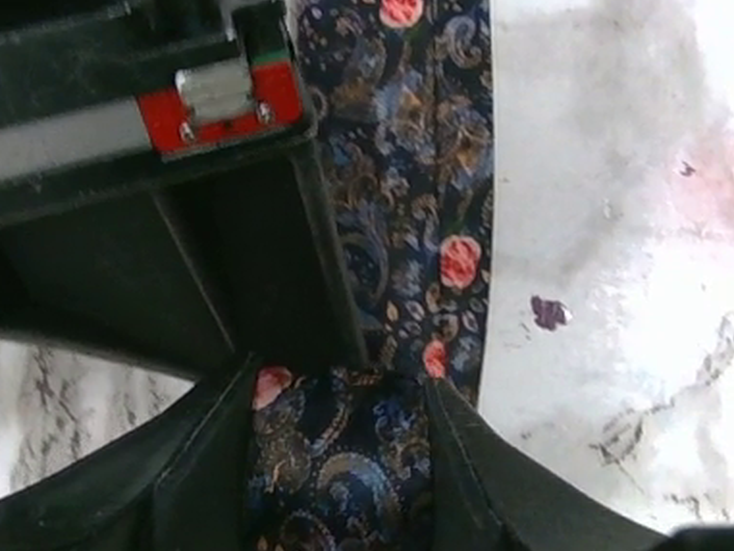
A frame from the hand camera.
Operator: Which is nearer in depth, the small coil at (336, 507) or the flat strip at (405, 81)?
Robot: small coil
Operator: What's farther from the viewpoint: the spot at (650, 295) or the spot at (83, 542)?
Robot: spot at (650, 295)
Operator: How far away from the viewer does the spot at (303, 363) sit (meters)? Roughly is fine.
Robot: 0.15
Operator: Is the spot at (509, 141) more remote from the camera than the spot at (209, 515)? (Y/N)
Robot: Y
Operator: Please report the distance between the lens and the spot at (340, 108). Use meters. Roughly is fine.
Robot: 0.18
Operator: At what distance from the camera does the spot at (151, 226) appear (meters)? Roughly is fine.
Robot: 0.12
Operator: Determine the distance from the small coil at (336, 507) to the flat strip at (405, 81). Use meters. Roughly is fine.
Robot: 0.10
Operator: If you measured straight from the spot at (151, 226) to the spot at (209, 515) with a ruler, what would you get (meters)? Roughly is fine.
Robot: 0.05
